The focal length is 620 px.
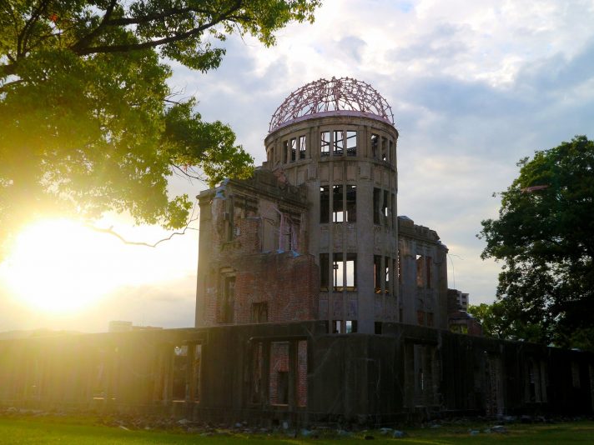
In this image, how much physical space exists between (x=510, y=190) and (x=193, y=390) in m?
20.9

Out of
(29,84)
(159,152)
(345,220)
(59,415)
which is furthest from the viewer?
(345,220)

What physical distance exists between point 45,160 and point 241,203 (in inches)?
600

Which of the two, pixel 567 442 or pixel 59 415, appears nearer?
pixel 567 442

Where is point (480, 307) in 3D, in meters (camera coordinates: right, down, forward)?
(18.48, 8.50, 62.02)

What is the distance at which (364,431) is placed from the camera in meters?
15.1

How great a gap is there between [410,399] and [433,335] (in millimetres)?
2317

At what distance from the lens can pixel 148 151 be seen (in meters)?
13.6

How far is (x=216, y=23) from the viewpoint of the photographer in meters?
14.7

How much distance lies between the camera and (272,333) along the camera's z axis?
17326 millimetres

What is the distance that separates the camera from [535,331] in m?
48.2

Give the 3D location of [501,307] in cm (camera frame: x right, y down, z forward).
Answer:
(1021, 422, 3076)

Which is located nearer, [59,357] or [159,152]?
[159,152]

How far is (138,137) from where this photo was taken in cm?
1374

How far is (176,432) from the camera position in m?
15.6

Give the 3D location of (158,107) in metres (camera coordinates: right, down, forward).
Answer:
(-3.33, -2.77, 14.95)

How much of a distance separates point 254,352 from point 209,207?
1267cm

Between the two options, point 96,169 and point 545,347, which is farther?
point 545,347

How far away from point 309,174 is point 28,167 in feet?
67.1

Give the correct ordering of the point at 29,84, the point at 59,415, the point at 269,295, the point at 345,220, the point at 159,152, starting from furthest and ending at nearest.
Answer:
the point at 345,220 > the point at 269,295 > the point at 59,415 > the point at 159,152 > the point at 29,84

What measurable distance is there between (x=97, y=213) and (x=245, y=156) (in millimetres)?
4578

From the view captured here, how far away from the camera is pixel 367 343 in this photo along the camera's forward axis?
16082 millimetres

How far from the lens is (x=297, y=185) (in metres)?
32.5
